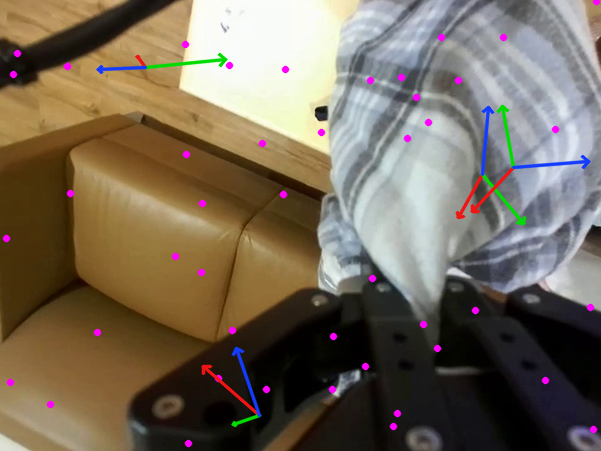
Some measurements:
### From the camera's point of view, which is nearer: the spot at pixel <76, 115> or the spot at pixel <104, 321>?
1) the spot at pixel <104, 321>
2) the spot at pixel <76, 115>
1)

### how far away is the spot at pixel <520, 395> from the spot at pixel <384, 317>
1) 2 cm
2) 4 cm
2)

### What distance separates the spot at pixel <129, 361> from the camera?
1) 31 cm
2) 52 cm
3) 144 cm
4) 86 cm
3)

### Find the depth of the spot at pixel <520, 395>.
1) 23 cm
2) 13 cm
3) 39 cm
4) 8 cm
4)

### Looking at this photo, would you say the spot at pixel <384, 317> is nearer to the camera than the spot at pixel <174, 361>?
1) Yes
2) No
1)

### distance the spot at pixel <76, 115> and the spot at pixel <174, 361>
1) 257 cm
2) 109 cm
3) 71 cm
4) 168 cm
2)

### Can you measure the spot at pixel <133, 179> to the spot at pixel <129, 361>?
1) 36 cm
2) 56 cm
2)

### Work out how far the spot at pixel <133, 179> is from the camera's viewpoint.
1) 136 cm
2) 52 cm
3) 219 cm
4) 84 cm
1)

